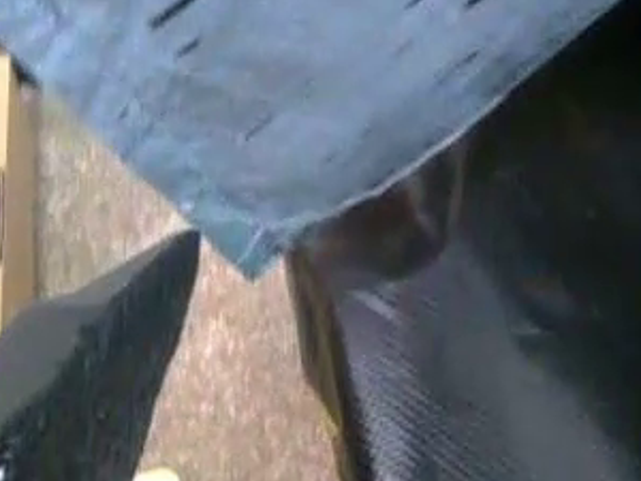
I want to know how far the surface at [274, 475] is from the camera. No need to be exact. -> 40 cm
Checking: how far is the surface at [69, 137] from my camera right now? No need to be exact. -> 49 cm
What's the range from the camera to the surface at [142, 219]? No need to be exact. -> 47 cm
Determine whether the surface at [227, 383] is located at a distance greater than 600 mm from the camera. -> No
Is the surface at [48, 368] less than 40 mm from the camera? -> No
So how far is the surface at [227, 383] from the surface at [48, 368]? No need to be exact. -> 34 cm
